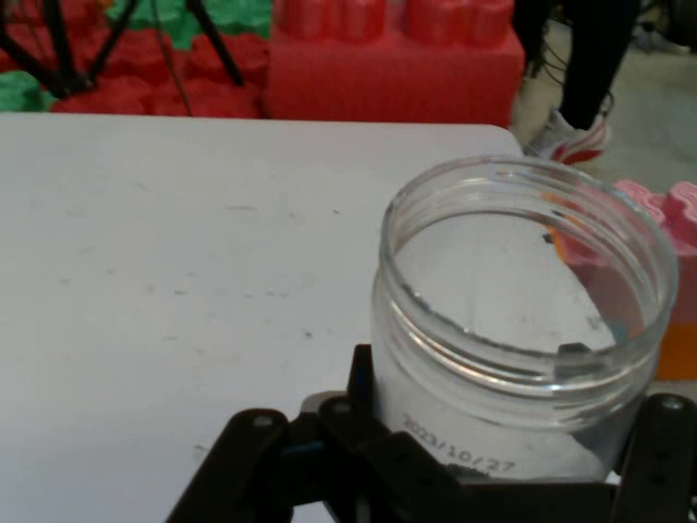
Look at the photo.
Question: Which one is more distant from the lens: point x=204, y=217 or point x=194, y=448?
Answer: Point x=204, y=217

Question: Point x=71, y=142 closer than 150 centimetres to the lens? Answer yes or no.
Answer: Yes

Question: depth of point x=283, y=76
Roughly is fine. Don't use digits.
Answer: Seventy-eight centimetres

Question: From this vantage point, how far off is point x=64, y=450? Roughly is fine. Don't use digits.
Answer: Forty-three centimetres

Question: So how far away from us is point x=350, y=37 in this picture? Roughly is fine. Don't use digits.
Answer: Seventy-eight centimetres

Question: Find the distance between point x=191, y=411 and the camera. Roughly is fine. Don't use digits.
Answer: Forty-six centimetres

